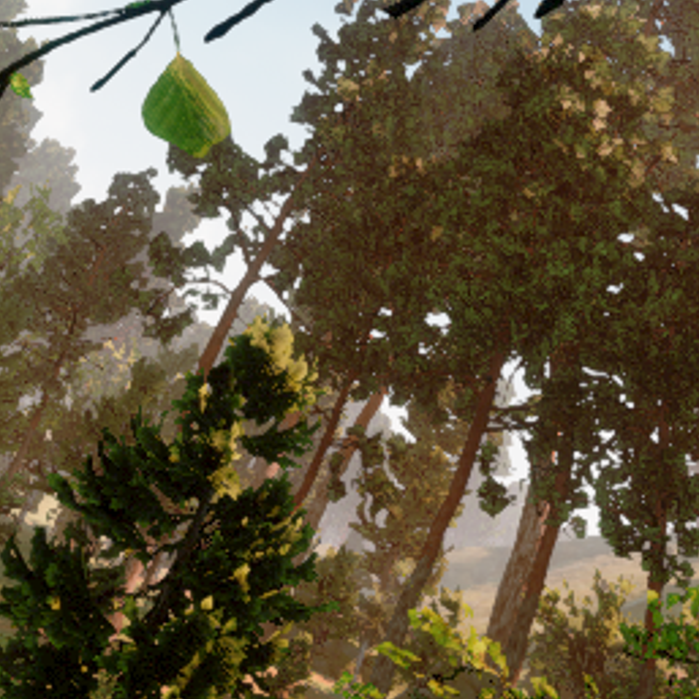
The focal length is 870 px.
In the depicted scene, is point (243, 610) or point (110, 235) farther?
point (110, 235)

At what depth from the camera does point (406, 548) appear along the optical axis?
6219cm

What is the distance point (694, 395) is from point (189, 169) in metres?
26.9

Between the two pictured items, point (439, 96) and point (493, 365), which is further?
point (439, 96)

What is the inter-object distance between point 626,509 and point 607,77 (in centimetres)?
1846

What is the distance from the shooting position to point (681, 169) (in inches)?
2246

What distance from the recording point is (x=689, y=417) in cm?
3076

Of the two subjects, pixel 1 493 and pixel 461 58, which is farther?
pixel 461 58

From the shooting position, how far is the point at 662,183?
56658 millimetres

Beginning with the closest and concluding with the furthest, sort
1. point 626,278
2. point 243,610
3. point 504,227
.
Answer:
point 243,610
point 626,278
point 504,227

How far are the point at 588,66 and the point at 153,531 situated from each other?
100ft

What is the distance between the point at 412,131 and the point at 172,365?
105 ft

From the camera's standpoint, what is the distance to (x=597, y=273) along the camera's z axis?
31.3 m

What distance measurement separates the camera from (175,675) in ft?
39.5

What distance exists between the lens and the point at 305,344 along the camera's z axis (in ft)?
126

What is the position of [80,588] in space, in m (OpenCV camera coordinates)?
(-3.70, 3.14, 12.90)

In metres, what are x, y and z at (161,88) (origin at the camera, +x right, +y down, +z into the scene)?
(-0.63, -0.89, 2.81)

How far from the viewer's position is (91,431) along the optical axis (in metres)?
46.8

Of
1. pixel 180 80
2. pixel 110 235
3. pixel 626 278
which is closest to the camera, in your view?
pixel 180 80

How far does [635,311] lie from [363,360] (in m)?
10.9

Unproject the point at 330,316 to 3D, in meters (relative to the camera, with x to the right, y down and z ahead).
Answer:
(-0.79, -1.75, 38.64)

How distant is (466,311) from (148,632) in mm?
19853

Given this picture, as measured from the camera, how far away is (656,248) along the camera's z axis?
114ft
